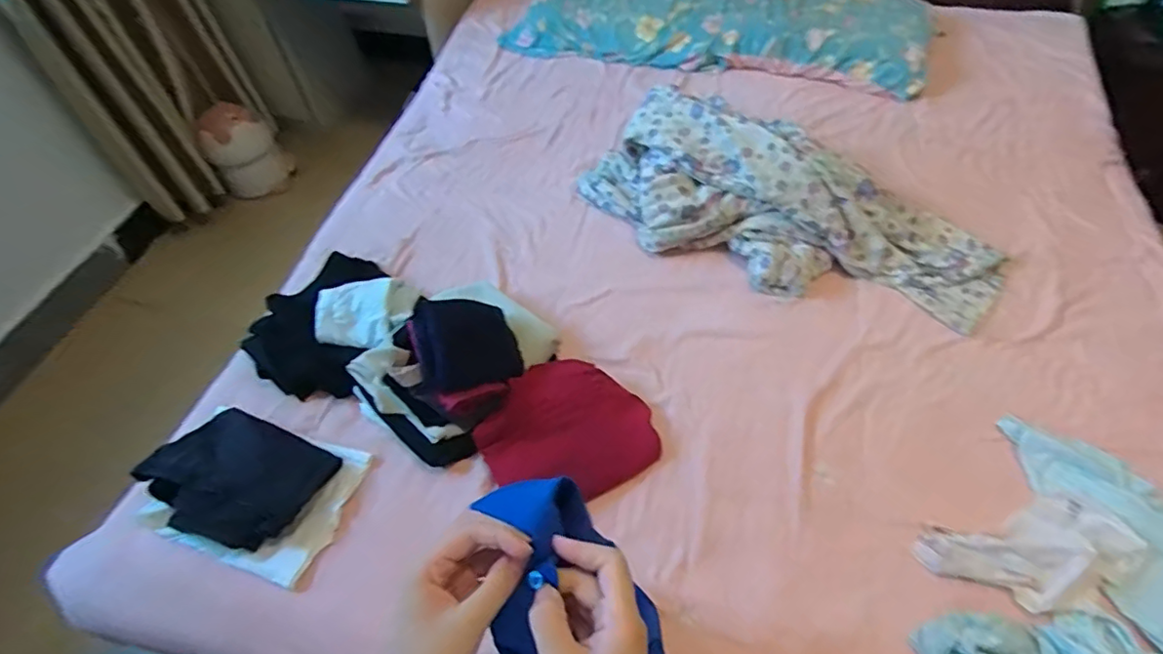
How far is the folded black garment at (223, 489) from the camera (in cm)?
90.6
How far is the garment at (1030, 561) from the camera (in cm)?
81.0
